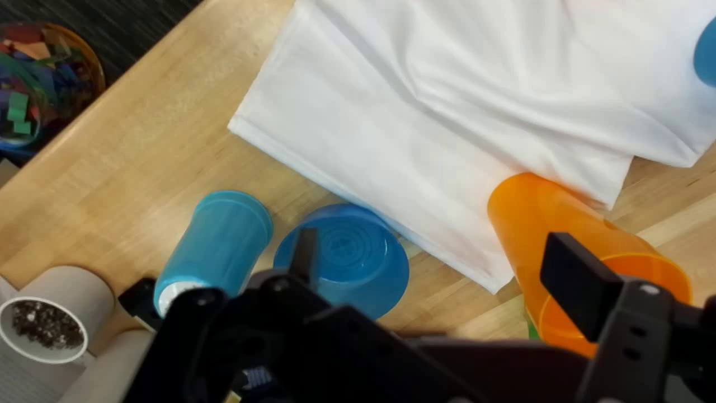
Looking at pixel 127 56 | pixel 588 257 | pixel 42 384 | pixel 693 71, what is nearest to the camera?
pixel 588 257

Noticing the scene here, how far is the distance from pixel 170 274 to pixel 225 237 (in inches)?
1.99

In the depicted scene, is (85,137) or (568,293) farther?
(85,137)

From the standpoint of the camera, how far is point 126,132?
0.346m

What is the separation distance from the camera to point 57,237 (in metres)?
0.391

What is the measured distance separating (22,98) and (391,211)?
1.128 m

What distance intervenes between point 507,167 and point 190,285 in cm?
27.2

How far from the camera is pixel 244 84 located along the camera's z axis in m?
0.329

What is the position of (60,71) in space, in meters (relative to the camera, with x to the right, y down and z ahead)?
(-0.799, -0.349, 1.101)

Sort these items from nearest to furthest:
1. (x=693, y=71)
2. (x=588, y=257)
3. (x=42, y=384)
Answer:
(x=588, y=257) < (x=693, y=71) < (x=42, y=384)

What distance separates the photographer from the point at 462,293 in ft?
1.382

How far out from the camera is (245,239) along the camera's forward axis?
0.334 m

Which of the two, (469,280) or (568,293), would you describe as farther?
(469,280)

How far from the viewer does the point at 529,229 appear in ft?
0.950

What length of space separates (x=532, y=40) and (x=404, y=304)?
0.891 feet

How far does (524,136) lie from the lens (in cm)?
33.6

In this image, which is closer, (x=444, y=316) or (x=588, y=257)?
(x=588, y=257)

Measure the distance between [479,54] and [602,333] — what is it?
0.899 ft

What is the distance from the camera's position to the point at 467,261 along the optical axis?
15.53 inches

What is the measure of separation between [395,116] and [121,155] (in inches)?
9.41

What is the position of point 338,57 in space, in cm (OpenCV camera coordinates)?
(-1.5, -11.2, 31.9)

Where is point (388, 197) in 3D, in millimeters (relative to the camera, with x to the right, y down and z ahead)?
(27, -3, 370)

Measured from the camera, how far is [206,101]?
335mm
